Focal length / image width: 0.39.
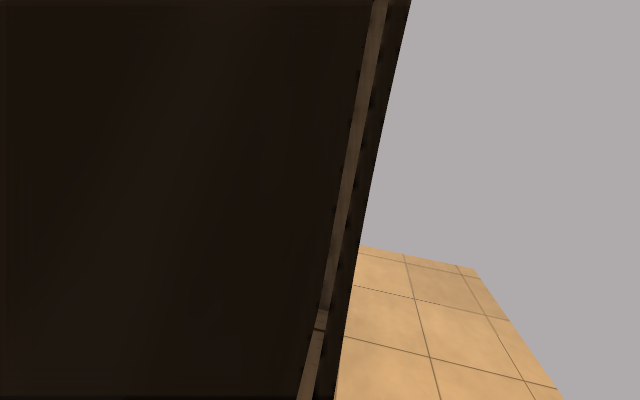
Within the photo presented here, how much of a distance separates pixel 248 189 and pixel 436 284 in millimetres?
1403

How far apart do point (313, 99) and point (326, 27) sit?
50mm

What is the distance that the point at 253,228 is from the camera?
11.5 cm

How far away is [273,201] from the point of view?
0.137 meters

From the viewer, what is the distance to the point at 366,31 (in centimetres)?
65.8

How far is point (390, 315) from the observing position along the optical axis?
1.046m

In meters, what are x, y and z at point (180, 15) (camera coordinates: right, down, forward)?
(-0.027, -0.036, 0.051)

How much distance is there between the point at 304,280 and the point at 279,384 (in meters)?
0.118

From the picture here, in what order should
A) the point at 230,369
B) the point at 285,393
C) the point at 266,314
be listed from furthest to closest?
the point at 285,393
the point at 266,314
the point at 230,369

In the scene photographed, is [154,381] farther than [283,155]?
No

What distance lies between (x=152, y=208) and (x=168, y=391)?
55 mm

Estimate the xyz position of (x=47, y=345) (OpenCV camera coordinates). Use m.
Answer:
(-0.039, 0.021, 0.038)

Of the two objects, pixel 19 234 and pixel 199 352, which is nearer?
pixel 19 234

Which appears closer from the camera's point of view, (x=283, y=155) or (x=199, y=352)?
(x=199, y=352)

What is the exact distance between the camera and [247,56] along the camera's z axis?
0.080 meters

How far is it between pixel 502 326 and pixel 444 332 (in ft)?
0.939

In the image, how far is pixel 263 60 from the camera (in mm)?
92

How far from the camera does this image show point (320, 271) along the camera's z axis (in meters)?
0.672

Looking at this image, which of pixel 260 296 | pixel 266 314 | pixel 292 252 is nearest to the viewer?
pixel 260 296

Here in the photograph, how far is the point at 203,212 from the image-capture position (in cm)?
7.2

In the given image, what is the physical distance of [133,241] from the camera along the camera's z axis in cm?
5.0

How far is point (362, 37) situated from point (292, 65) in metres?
0.526

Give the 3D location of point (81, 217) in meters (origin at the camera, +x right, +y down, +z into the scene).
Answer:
(-0.036, 0.003, 0.039)
